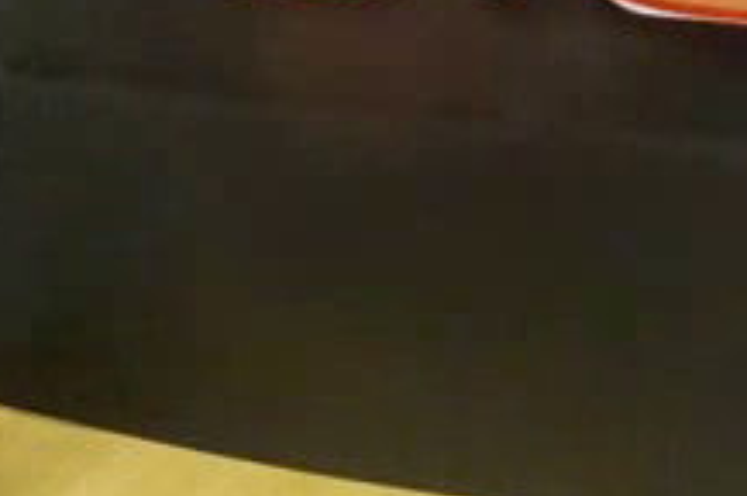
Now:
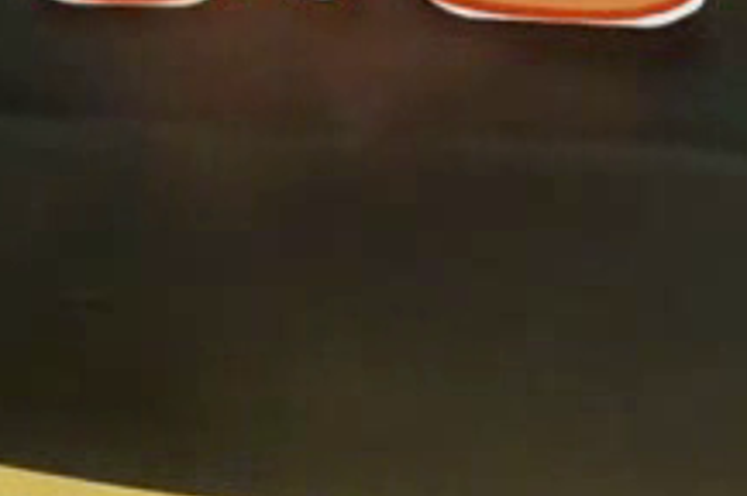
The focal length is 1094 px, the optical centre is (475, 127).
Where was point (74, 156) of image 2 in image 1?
[241, 137]
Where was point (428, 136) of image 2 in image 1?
[598, 131]
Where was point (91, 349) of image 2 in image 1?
[244, 328]
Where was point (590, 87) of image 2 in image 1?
out of view
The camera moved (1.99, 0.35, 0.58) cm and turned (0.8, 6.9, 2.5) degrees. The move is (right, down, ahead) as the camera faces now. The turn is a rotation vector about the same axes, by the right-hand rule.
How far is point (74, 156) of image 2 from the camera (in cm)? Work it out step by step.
Match in image 1: (241, 137)
Lens distortion: too large to triangulate
Estimated depth ≈ 57.5 cm
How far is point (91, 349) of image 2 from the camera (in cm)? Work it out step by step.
Match in image 1: (244, 328)
Lens distortion: too large to triangulate
Estimated depth ≈ 61.6 cm
